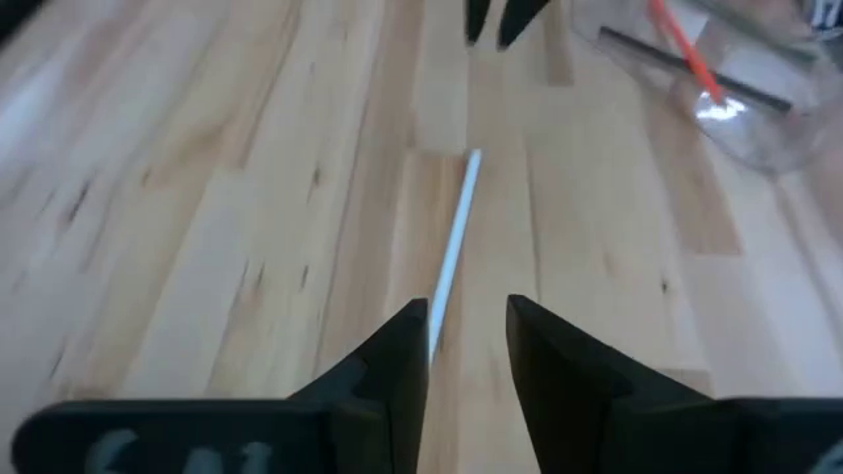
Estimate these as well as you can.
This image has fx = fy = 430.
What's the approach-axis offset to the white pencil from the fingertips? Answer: 17.1cm
